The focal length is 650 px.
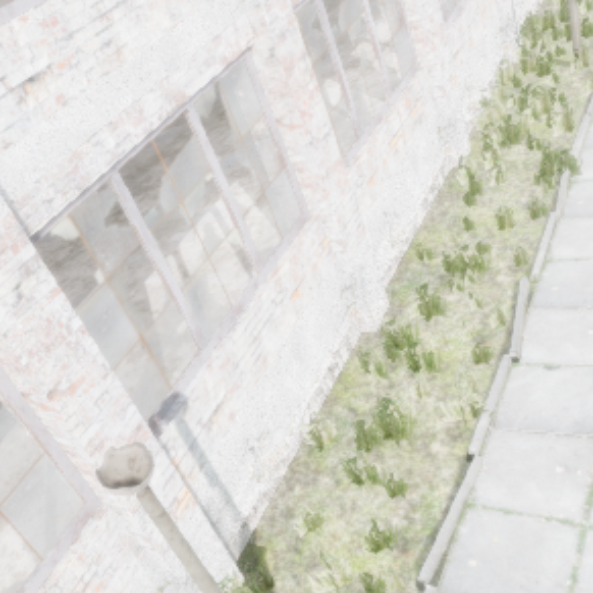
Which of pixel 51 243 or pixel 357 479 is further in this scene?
pixel 51 243

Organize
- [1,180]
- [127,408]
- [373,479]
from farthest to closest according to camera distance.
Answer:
[373,479]
[127,408]
[1,180]

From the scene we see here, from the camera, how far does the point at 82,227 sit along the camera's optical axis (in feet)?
43.8

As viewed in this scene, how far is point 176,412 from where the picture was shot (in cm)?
598

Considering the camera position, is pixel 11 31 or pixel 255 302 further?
pixel 255 302

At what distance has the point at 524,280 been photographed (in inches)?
350

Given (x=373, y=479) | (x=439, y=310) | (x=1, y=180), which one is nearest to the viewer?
(x=1, y=180)

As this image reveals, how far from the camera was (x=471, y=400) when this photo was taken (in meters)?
7.28

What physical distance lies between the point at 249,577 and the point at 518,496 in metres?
2.71

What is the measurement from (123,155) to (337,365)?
434 cm

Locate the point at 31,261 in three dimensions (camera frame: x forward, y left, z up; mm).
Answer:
(4379, 1885, 245)

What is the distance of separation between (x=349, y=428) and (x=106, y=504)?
3392mm

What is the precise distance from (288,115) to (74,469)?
4.62 m

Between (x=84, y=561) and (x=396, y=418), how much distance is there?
3.71m

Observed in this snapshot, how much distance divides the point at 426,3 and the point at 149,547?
9192 mm

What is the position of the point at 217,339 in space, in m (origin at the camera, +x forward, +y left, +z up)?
(6.70, 0.86, -0.45)

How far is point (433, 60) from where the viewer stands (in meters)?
11.3

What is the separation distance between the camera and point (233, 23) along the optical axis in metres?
6.83

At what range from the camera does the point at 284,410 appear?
7573mm

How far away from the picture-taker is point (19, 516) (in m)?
6.52

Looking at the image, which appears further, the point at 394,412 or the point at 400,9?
the point at 400,9

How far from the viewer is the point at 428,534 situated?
6.39m

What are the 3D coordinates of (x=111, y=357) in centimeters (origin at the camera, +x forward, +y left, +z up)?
(859, 257, -84)
